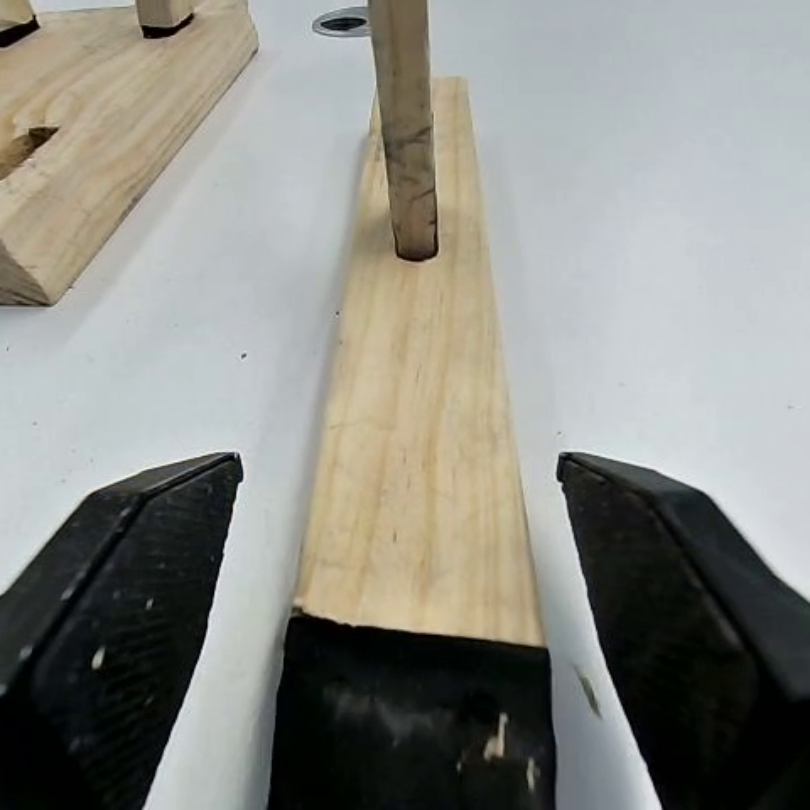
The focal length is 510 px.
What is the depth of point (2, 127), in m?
0.185
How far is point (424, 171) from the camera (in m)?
0.109
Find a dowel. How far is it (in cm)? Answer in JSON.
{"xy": [412, 156], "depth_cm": 10.7}
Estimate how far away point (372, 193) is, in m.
0.149
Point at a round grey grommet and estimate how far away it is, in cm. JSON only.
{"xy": [336, 26], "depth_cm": 31.6}
